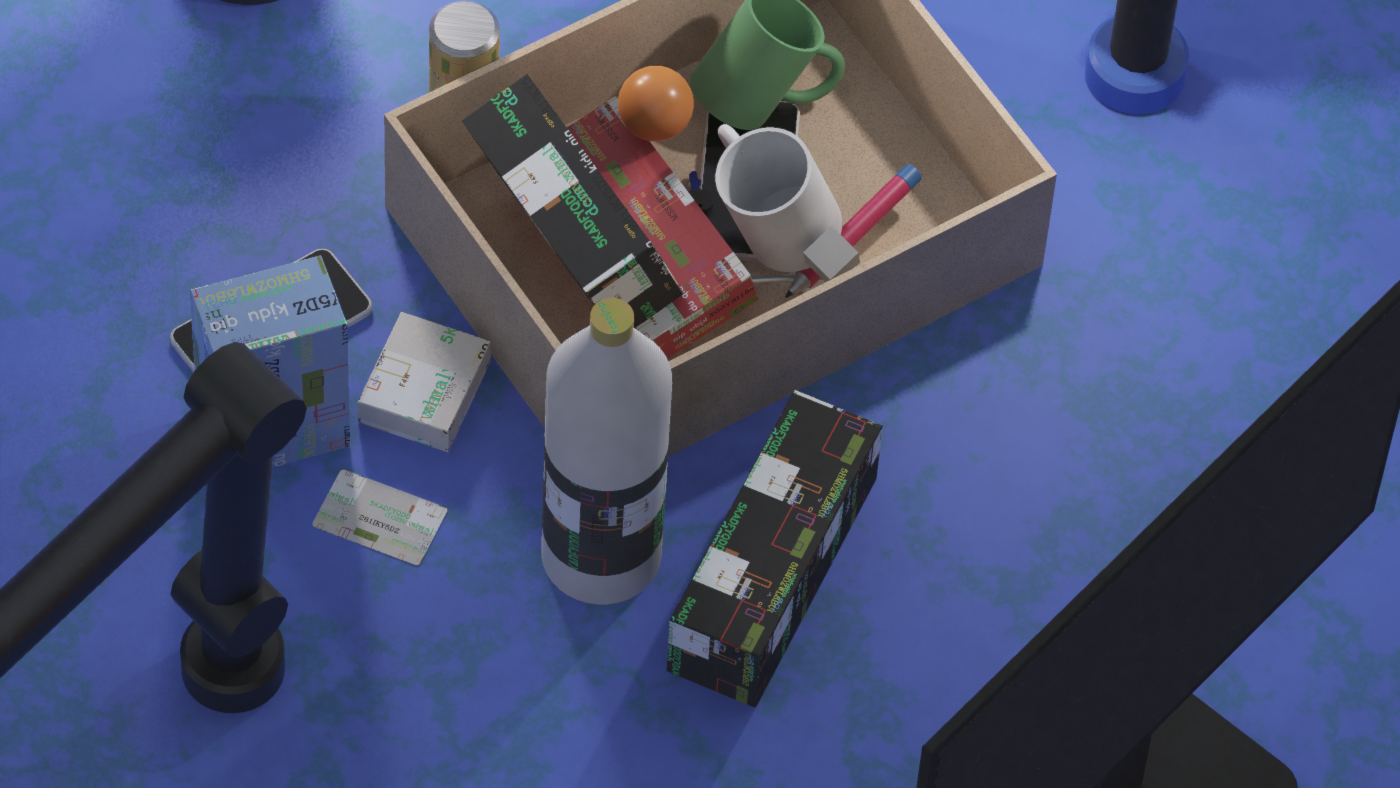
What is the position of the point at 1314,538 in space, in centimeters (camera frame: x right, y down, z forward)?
(43.1, 10.1, 413.9)

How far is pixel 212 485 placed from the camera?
403.3cm

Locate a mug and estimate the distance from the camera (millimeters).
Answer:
(763, 62), 4442 millimeters

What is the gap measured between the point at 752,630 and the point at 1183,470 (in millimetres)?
382

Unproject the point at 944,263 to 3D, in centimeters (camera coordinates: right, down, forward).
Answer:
(18.1, -9.7, 437.3)

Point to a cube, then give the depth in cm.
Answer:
(831, 255), 436.4 cm

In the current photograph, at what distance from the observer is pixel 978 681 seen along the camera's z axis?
4265mm

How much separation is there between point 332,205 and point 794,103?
14.40 inches

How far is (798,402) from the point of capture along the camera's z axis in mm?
4301

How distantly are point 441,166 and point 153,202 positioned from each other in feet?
0.721

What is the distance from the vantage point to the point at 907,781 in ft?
13.837

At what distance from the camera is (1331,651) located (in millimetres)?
4290

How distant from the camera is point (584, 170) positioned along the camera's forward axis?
4.321 meters

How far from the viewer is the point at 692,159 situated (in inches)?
177.30

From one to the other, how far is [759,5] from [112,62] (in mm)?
501

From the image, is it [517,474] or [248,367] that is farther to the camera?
[517,474]

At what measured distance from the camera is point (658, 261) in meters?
4.310

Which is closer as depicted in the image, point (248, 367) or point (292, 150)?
point (248, 367)
